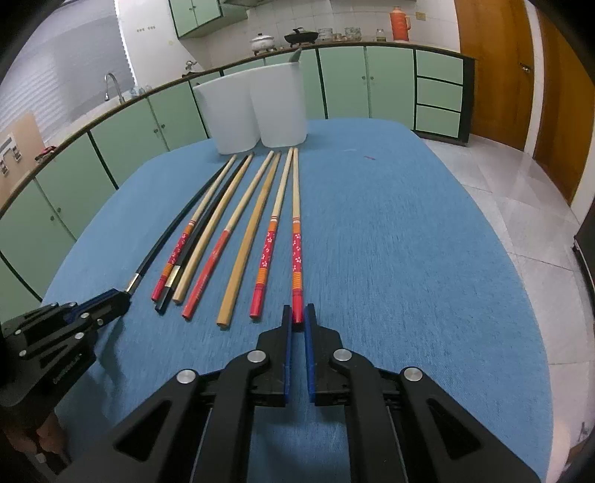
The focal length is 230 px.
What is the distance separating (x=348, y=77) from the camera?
51.94 inches

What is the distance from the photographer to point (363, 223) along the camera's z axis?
0.17 m

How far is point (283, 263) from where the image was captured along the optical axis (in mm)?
154

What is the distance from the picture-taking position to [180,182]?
0.933 ft

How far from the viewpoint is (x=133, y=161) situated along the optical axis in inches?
43.93

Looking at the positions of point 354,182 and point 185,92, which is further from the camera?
point 185,92

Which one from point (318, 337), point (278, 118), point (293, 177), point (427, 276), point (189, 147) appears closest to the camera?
point (318, 337)

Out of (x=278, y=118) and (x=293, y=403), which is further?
(x=278, y=118)

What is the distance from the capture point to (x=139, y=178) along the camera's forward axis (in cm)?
36.4

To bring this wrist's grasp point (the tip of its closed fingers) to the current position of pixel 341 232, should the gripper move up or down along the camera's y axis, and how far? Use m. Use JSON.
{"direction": "up", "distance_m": 0.052}

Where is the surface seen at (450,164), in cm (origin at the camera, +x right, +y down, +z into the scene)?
(98.4, -56.6, 114.4)

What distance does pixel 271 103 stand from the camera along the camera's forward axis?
249mm

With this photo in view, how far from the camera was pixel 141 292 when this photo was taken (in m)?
0.15

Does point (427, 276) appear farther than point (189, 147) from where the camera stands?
No

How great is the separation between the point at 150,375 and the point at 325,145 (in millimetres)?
312

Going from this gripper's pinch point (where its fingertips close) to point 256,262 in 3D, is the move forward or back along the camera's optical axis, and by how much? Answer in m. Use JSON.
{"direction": "forward", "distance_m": 0.029}

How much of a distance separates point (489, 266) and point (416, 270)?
2.44 inches

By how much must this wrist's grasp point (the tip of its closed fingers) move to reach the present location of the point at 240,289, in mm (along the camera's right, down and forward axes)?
(-38, -12, 14)

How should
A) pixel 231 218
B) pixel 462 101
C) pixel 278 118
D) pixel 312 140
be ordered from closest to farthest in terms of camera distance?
1. pixel 231 218
2. pixel 278 118
3. pixel 312 140
4. pixel 462 101

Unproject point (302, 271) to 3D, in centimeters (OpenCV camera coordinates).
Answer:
(0.3, 1.2, 14.6)

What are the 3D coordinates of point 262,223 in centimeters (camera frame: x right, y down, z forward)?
(-2.9, -2.4, 18.6)

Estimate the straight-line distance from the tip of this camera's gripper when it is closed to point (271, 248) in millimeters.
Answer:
55

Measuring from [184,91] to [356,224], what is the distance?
75.41 inches

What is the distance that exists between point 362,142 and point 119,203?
0.41 m

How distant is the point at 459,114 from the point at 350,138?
1.67 meters

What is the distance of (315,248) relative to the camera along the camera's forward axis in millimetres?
158

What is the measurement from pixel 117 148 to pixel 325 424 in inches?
63.64
